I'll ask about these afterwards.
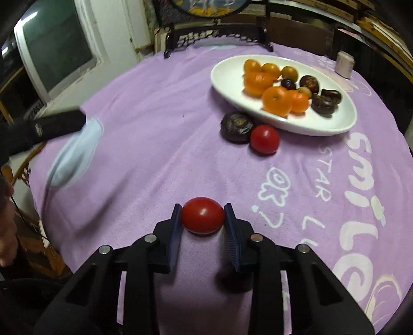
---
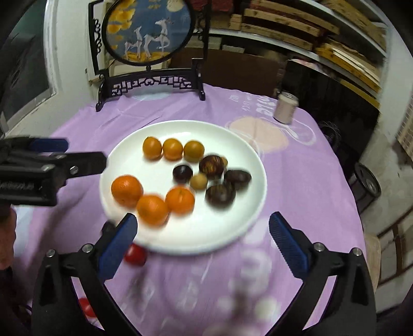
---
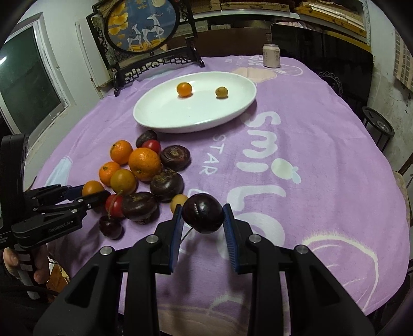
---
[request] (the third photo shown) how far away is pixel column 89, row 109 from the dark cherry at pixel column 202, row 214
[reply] They're about 162.3 cm apart.
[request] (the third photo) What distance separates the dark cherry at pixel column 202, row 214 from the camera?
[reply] It's 11.0 cm away.
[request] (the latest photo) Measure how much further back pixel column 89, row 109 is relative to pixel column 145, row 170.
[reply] That's about 96.0 cm.
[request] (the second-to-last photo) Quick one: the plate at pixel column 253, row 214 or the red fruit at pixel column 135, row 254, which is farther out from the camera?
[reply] The plate sits farther back.
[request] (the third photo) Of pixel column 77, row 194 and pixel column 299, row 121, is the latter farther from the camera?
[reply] Yes.
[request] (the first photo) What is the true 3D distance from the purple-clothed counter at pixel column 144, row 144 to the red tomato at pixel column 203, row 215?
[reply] 12.9 cm
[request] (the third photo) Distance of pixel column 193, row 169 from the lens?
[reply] Pixel column 193, row 169 sits about 20.8 cm away.
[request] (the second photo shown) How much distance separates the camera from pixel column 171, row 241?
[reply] I'd estimate 17.4 cm.
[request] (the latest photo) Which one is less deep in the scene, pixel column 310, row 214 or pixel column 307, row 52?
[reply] The closer one is pixel column 310, row 214.
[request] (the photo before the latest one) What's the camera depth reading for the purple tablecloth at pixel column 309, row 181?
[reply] The camera is 26.8 cm from the purple tablecloth at pixel column 309, row 181.
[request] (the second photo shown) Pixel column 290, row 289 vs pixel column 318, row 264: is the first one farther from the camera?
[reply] Yes.
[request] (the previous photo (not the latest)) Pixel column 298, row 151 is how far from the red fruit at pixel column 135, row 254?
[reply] About 38.1 cm.
